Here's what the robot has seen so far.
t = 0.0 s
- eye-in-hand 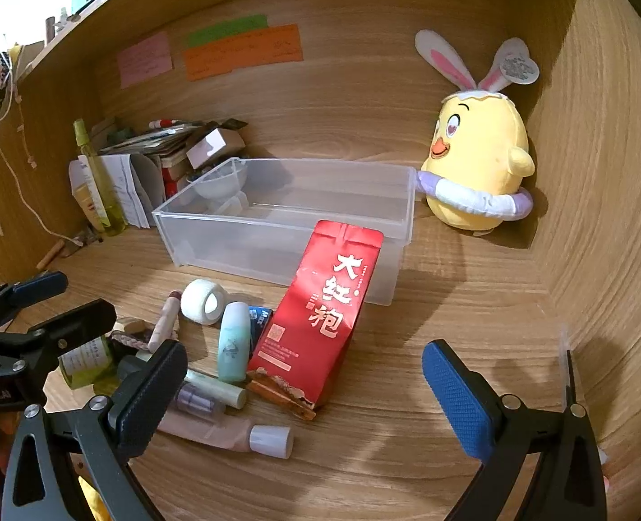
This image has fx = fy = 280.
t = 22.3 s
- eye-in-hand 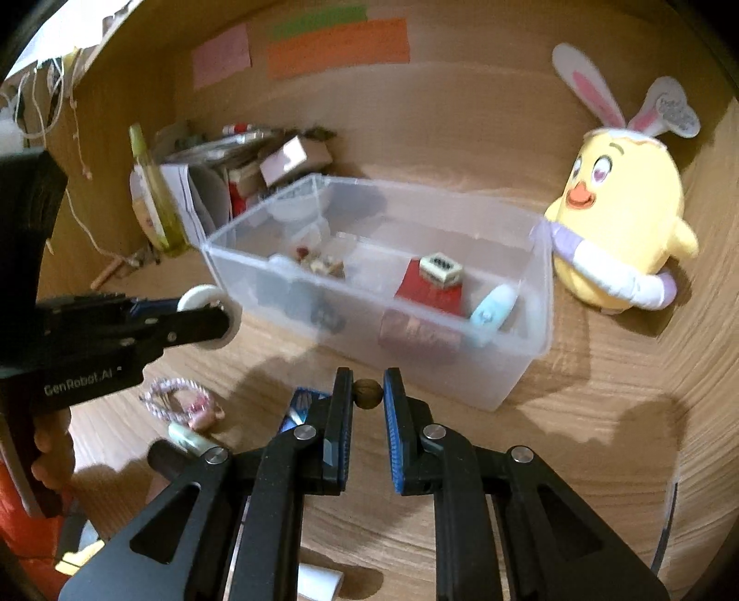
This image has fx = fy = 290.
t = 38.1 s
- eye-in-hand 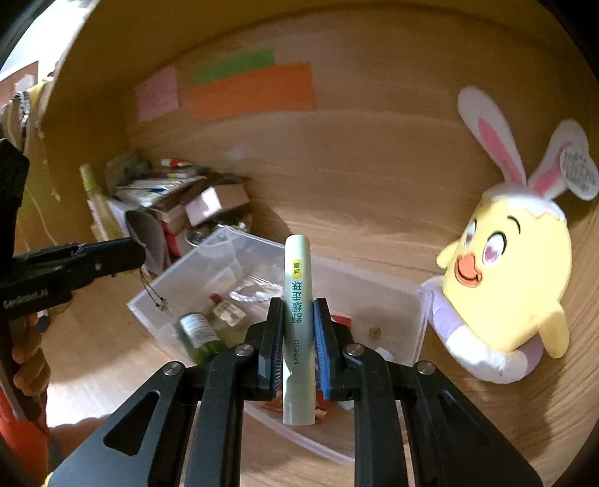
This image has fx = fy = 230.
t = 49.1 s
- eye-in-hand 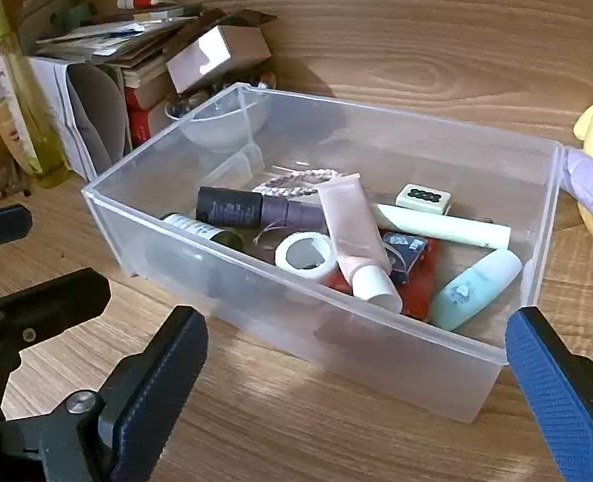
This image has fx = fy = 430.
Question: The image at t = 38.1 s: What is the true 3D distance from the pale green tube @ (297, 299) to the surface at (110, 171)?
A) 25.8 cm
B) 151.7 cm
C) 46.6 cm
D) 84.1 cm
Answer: C)

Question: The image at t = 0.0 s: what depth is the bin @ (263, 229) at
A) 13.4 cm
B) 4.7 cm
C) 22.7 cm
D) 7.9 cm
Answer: C)

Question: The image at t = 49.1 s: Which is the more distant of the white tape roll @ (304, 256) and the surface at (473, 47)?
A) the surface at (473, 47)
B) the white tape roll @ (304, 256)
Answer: A)

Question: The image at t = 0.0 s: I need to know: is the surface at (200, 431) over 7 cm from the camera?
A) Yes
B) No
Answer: A)

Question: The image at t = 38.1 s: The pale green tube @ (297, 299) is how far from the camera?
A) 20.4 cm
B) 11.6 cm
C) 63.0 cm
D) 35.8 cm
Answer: B)

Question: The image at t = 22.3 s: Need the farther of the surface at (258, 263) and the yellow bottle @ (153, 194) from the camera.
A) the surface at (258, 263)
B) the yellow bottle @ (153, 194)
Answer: B)

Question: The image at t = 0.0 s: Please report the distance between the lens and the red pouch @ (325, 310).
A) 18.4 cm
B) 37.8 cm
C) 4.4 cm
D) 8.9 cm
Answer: A)

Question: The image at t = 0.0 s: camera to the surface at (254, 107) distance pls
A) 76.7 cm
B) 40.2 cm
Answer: B)

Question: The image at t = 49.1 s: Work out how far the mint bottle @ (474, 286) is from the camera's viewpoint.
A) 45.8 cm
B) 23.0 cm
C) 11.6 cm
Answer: B)

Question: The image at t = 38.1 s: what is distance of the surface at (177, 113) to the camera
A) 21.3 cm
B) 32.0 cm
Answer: B)

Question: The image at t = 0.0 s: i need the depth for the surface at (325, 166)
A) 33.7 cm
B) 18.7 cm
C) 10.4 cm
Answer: A)

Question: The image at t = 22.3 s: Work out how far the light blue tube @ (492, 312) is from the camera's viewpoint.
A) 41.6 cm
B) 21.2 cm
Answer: B)

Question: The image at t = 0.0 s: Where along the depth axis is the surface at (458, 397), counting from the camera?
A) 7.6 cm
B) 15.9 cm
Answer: A)

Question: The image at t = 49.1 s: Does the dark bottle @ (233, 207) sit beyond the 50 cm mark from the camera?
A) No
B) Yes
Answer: A)

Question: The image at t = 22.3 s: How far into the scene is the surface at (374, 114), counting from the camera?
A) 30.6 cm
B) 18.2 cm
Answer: A)

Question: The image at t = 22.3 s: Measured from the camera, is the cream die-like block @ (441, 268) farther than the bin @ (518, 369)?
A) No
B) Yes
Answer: B)

